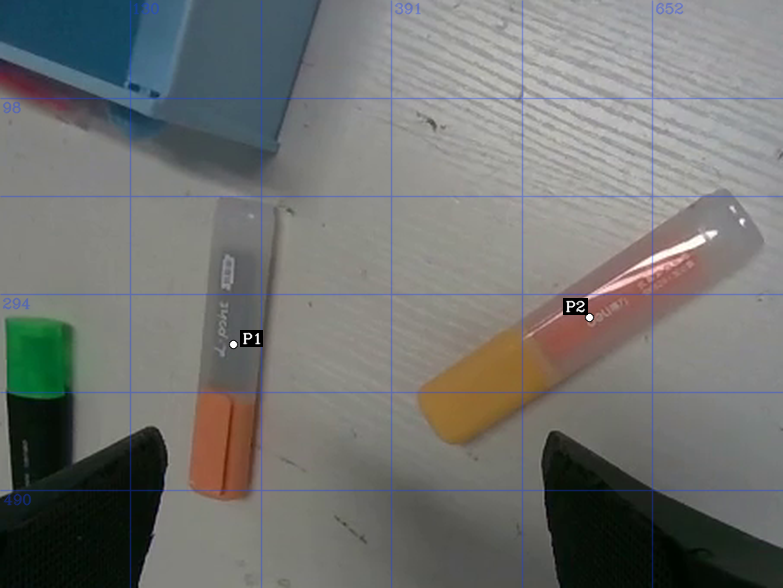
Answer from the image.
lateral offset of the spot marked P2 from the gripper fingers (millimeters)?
72 right
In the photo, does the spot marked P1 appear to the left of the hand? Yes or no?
Yes
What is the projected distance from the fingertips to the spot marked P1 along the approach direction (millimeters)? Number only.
87
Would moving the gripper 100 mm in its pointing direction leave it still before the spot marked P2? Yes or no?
No
